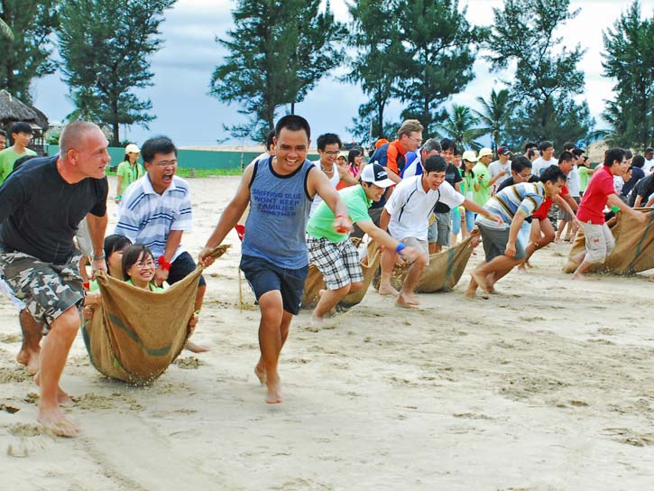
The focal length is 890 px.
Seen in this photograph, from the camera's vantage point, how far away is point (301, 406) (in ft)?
17.9

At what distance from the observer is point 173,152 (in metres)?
6.31

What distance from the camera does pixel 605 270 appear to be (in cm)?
1207

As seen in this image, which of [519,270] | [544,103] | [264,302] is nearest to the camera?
[264,302]

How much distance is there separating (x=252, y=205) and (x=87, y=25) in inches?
1772

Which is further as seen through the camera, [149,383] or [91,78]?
[91,78]

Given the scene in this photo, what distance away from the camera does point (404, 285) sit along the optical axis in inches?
369

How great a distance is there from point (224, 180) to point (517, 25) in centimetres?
3007

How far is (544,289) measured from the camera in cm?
1088

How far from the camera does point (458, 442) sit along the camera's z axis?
4.77 m

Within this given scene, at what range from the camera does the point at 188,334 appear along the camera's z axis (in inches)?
229

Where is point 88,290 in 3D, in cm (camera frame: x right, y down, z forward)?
(-179, 34, 676)

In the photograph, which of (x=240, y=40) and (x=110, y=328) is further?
(x=240, y=40)

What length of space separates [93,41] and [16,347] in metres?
43.7

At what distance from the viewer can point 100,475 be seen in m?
4.22

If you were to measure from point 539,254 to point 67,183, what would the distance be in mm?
10981

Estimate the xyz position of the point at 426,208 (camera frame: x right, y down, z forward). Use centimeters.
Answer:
(103, -38, 930)

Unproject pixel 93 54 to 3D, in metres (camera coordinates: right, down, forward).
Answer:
(-12.46, -10.18, 47.92)

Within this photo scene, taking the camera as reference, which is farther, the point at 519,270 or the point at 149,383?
the point at 519,270

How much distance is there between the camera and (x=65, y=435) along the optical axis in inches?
186

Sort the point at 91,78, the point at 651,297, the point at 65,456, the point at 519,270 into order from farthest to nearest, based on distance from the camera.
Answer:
the point at 91,78 → the point at 519,270 → the point at 651,297 → the point at 65,456

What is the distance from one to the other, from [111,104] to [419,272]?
138 feet

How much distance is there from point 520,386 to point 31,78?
1674 inches
